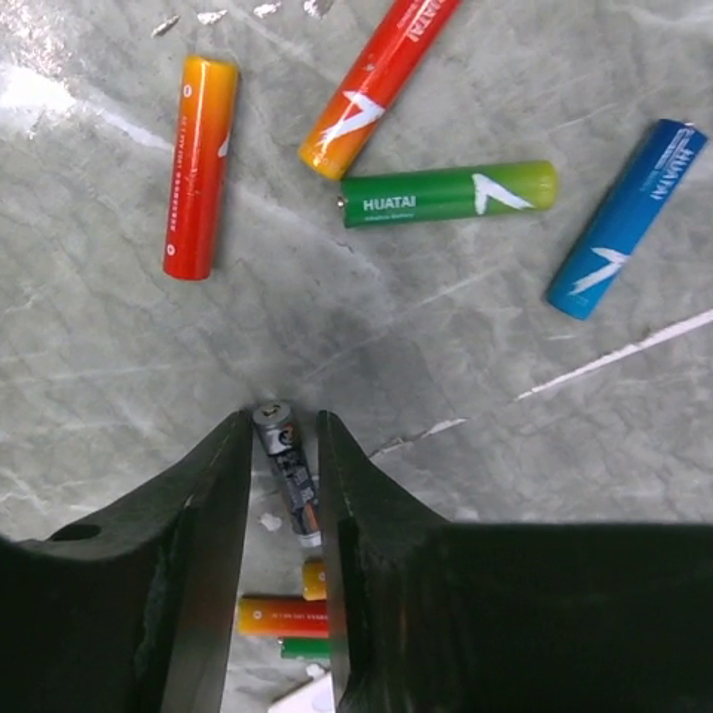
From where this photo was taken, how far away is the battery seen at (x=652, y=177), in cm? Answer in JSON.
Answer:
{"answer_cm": 11.7}
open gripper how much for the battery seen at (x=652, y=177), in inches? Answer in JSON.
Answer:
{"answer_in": 0.4}
